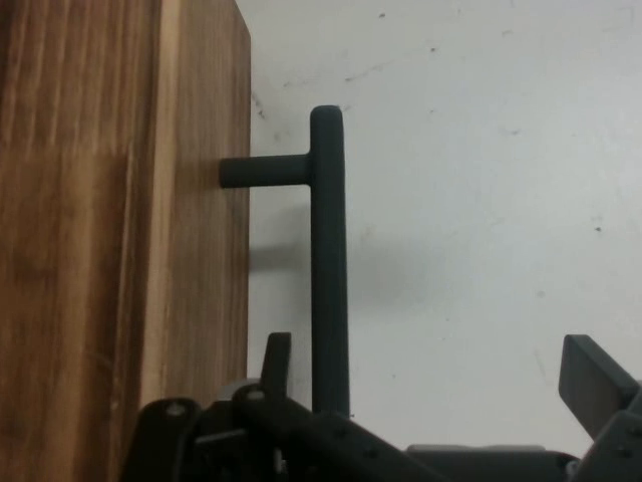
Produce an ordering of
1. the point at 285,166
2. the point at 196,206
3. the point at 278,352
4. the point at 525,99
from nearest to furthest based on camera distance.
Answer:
the point at 278,352 < the point at 196,206 < the point at 285,166 < the point at 525,99

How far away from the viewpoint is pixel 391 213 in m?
0.322

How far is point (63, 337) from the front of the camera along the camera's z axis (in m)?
0.189

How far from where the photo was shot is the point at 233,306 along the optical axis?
0.286m

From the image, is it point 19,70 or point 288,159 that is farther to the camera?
point 288,159

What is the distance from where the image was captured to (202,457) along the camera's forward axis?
120 millimetres

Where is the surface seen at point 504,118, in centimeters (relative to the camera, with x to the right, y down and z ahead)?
(9.7, -6.5, 32.5)

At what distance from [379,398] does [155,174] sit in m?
0.161

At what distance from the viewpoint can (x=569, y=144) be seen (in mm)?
317

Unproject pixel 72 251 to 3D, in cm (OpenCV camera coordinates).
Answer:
(-7.9, 0.4, 19.5)

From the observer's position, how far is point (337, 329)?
0.244 meters

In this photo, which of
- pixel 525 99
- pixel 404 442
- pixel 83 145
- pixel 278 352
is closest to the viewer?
pixel 278 352

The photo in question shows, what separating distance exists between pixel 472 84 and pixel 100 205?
0.712ft

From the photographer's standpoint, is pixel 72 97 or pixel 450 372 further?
pixel 450 372

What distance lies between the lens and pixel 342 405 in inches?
9.43

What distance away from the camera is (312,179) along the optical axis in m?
0.260

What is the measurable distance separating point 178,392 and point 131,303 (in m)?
0.037

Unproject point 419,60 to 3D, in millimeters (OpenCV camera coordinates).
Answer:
(55, -100, 340)

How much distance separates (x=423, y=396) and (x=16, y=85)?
0.220m

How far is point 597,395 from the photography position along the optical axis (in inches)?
5.96

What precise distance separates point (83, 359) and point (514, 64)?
0.865 ft

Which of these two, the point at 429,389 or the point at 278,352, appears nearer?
the point at 278,352

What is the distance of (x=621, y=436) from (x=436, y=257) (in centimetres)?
20.7
